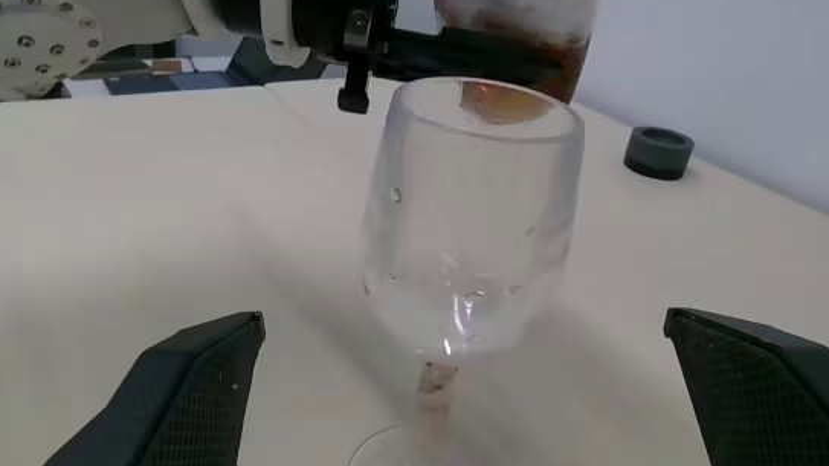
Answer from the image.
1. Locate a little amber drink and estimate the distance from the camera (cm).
column 568, row 66, 24.3 cm
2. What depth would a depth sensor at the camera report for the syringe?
I can't see the syringe here.
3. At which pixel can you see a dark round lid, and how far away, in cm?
column 660, row 148, 60.3 cm
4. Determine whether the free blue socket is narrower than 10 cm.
No free blue socket in view, so I can't say.
